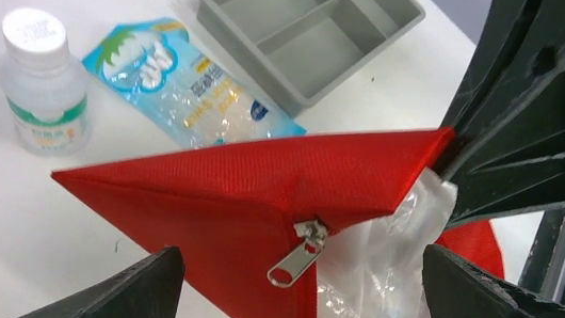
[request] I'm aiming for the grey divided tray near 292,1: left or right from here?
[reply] Left
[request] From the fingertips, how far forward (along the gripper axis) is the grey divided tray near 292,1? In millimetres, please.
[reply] 365 mm
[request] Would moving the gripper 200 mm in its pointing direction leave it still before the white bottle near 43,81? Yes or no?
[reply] No
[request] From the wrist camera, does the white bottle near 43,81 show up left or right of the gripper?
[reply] Left
